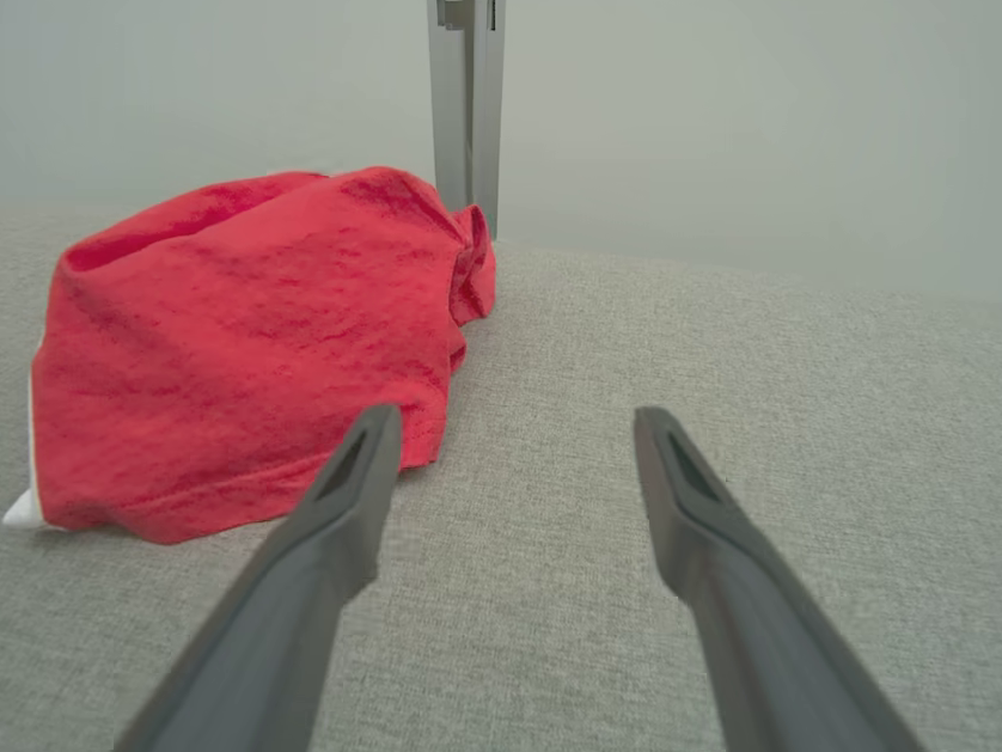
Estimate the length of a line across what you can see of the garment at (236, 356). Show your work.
True span ≈ 19.9 cm
Edge pixels: (29, 391), (489, 314)
Span in pixels = √((489 − 29)² + (391 − 314)²) = 466 px
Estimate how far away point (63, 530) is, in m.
0.203
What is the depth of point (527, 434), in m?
0.246
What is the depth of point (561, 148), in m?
0.657
